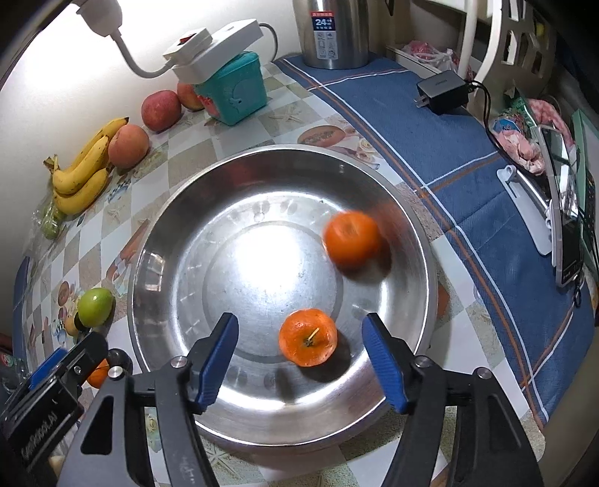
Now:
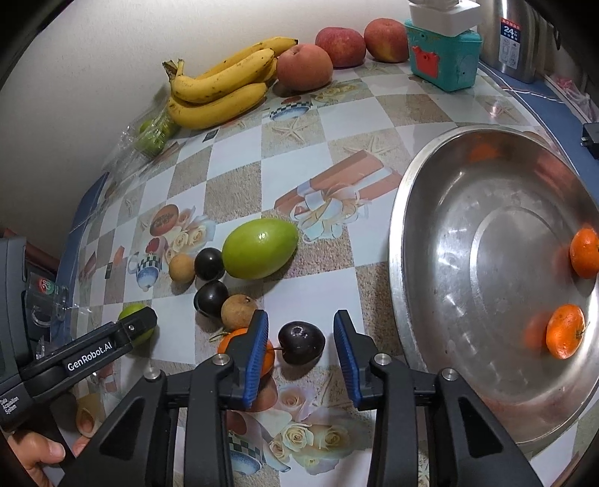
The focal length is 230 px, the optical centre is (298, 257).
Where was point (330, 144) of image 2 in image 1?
[132, 219]
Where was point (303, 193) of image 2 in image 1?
[117, 263]
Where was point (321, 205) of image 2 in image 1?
[124, 270]
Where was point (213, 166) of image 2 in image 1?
[81, 248]
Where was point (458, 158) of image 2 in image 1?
[191, 207]
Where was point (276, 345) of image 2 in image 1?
hidden
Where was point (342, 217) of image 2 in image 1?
hidden
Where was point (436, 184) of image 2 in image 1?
[170, 238]
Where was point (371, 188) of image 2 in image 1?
hidden
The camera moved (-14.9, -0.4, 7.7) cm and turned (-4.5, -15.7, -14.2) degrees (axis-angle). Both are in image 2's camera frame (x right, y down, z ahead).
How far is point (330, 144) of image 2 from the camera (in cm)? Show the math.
In image 1: (132, 219)
Lens distortion: too large to triangulate
Depth ≈ 19.2 cm
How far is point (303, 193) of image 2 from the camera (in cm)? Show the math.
In image 1: (117, 263)
Lens distortion: too large to triangulate
Depth ≈ 18.2 cm
